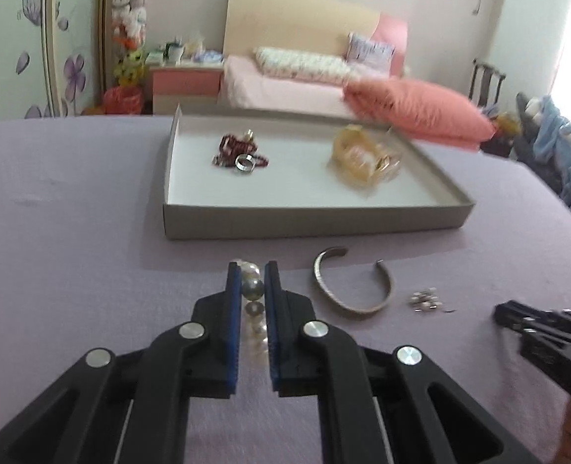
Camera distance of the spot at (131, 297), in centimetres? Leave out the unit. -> 18
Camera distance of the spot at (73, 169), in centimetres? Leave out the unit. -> 26
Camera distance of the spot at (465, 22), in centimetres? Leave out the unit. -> 206
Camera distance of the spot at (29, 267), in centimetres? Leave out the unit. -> 17
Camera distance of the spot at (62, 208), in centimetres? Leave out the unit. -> 22
